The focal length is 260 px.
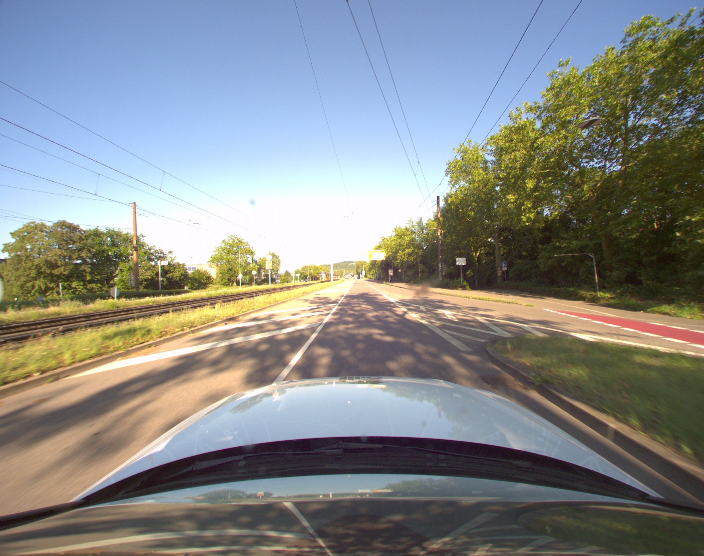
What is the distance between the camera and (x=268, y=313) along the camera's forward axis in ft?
38.3

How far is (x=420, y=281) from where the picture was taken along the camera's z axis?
41.8 metres

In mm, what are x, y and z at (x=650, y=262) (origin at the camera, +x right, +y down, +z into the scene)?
(16307, -739, 14651)

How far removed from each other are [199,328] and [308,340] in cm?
358

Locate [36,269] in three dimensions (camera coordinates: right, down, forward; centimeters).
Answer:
(-4309, -87, 3545)

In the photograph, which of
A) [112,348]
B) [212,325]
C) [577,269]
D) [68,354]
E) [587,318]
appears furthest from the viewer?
[577,269]

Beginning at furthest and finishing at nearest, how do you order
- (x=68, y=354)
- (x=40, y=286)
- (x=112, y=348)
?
(x=40, y=286) > (x=112, y=348) > (x=68, y=354)

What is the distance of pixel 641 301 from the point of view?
1192 cm

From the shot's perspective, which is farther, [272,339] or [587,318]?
[587,318]

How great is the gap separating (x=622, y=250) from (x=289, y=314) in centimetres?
2075

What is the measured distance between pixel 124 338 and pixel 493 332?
8.94 metres

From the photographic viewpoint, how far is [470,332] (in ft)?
23.5

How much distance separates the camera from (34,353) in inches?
180

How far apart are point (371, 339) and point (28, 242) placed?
179 feet

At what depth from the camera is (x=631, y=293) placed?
46.3 feet

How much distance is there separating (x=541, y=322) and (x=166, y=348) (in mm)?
10983

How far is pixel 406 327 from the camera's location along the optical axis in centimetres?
790

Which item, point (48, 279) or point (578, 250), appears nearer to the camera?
point (578, 250)

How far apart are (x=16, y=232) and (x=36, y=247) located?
3.82 m

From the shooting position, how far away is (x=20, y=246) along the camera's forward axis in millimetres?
35518

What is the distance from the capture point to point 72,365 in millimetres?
4346

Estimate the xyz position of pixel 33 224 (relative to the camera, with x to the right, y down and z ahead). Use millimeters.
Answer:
(-46155, -7333, 37567)

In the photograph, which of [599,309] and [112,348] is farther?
[599,309]
